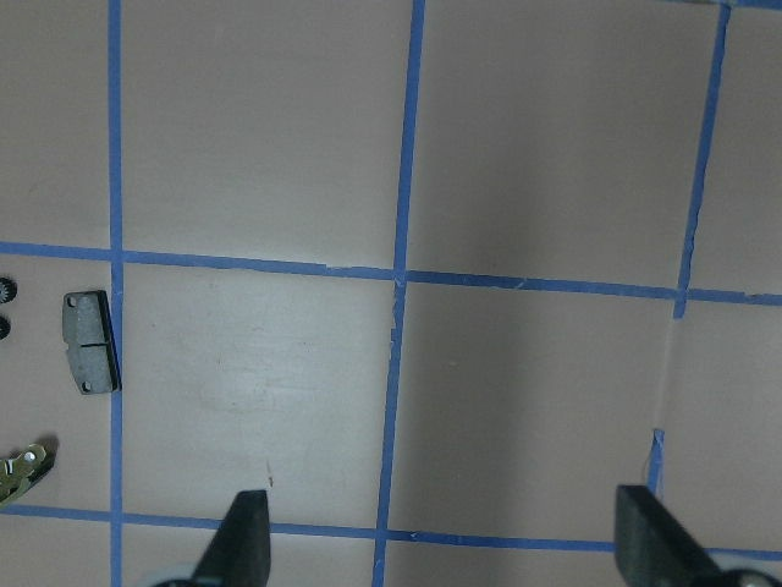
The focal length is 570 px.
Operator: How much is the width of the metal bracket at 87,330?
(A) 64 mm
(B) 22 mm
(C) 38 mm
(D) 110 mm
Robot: C
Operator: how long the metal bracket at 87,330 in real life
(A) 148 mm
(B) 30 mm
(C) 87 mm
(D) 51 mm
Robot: C
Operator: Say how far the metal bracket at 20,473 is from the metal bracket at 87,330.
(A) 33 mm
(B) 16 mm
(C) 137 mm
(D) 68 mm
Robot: C
